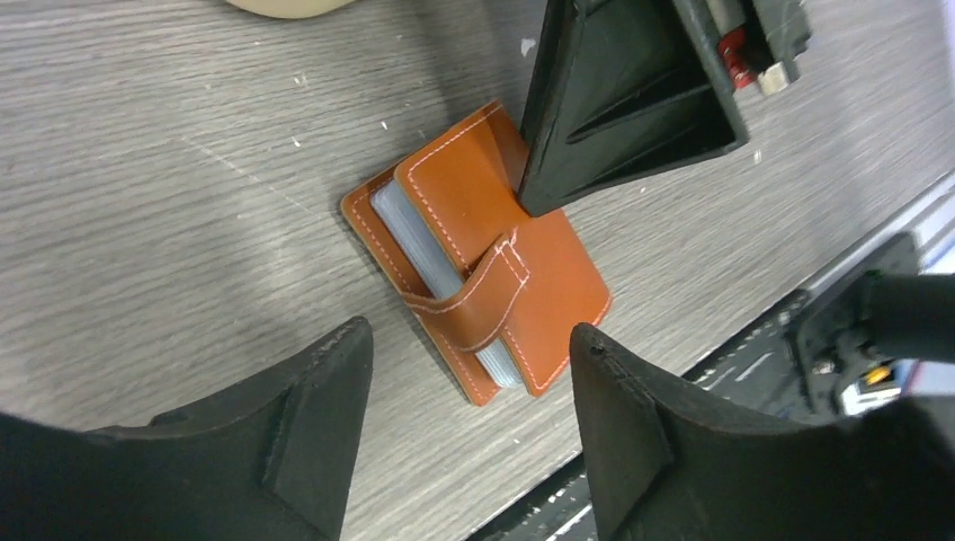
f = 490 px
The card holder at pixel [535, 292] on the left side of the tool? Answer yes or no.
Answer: No.
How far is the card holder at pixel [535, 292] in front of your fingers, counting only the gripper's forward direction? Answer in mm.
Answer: 32
